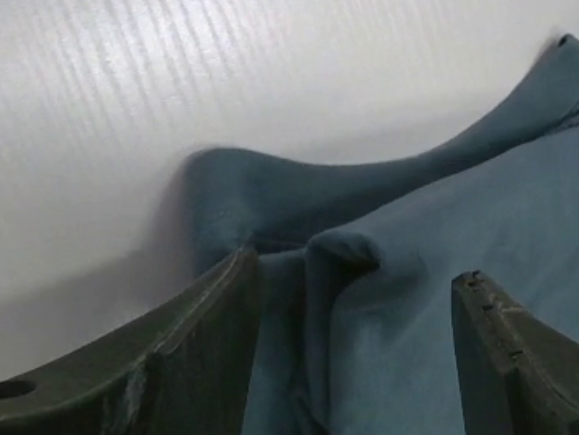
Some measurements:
Is the camera more than 50 cm away from the shirt at (576, 216)? Return a boolean.
False

How much distance separates the camera from pixel (372, 378)? (in centimeters) Number only.
18.5

what depth is pixel (184, 324) at
(in centimeters) Number only.
11.2

How far away does pixel (131, 373) sit from the point where this was shot? (in centimeters) Number only.
9.1

What's the camera depth reading for pixel (0, 23)? (in centimeters) Number only.
14.3

Please give distance of the shirt at (576, 216) from pixel (372, 378). (in centimeters) Number only.
10.9

Camera-to-pixel (481, 206) range? (in centimeters) Number only.
20.2

Give me the depth of pixel (273, 385). (in centimeters) Number only.
18.4

